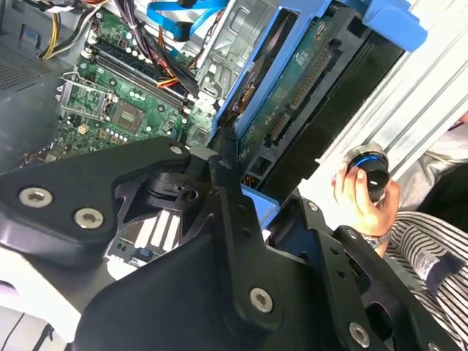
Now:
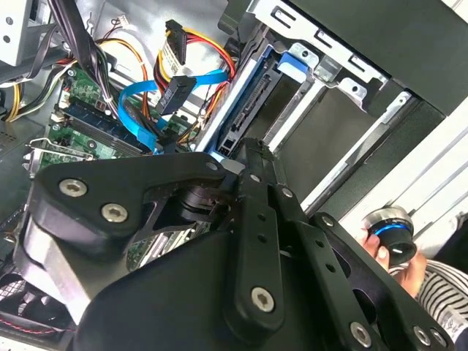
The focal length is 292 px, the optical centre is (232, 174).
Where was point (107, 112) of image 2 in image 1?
[128, 50]
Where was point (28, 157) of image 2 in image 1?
[60, 89]
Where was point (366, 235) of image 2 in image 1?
[346, 167]
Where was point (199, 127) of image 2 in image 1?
[204, 54]
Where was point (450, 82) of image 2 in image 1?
out of view
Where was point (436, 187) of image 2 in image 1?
[406, 124]
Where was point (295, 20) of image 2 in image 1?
out of view
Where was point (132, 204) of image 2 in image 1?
on the gripper
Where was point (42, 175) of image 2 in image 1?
on the gripper
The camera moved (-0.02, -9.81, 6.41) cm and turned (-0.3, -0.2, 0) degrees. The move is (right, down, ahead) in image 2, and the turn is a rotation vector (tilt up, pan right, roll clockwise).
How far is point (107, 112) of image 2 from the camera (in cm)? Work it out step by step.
Match in image 1: (128, 50)
Lens distortion: small
Without the rotation = (128, 50) rotated by (0.3, 0.2, 0) degrees = (129, 48)
Shift in y = 48 - 112 = -64 px
Pixels from centre = 48 - 174 = -126 px
Depth = (focal length * move down - pixels from centre * move ahead) / shift = (292 * (-9.81) - (-126) * 6.41) / (-64) = (-2864.52 - (-807.66)) / (-64) = -2056.86 / (-64) = 32.1 cm
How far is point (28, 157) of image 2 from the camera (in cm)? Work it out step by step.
Match in image 1: (60, 89)
Lens distortion: small
Without the rotation = (60, 89) rotated by (0.3, 0.2, 0) degrees = (61, 88)
Shift in y = 88 - 157 = -69 px
Pixels from centre = 88 - 174 = -86 px
Depth = (focal length * move down - pixels from centre * move ahead) / shift = (292 * (-9.81) - (-86) * 6.41) / (-69) = (-2864.52 - (-551.26)) / (-69) = -2313.26 / (-69) = 33.5 cm
